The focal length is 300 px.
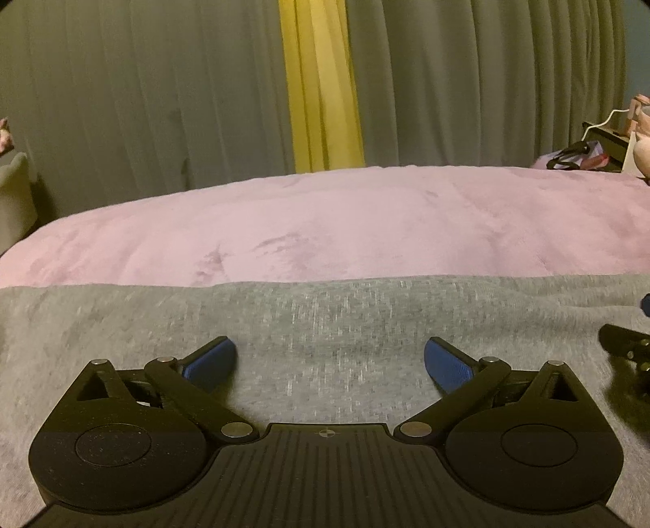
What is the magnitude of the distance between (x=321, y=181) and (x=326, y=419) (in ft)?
0.995

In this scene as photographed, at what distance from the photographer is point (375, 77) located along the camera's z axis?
0.938 meters

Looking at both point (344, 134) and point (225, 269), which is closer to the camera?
point (225, 269)

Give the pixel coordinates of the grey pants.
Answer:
(325, 317)

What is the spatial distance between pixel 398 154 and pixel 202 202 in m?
0.947

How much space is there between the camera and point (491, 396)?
76 millimetres

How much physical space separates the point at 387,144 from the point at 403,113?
0.142 metres

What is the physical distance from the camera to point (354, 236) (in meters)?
0.257

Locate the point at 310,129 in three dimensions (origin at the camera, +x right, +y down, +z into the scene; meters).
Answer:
(-0.062, -0.523, 1.039)

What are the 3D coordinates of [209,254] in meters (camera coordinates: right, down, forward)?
(-0.105, -0.015, 0.255)

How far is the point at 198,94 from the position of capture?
0.908m

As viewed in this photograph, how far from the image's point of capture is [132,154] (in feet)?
3.295

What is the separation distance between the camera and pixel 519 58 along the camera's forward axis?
0.858 m

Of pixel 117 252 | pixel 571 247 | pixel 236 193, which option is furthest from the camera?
pixel 236 193

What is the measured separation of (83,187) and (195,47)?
0.817 metres

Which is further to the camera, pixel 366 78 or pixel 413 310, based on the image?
pixel 366 78

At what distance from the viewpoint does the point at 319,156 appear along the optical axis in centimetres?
110.2

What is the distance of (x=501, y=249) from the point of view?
0.226m
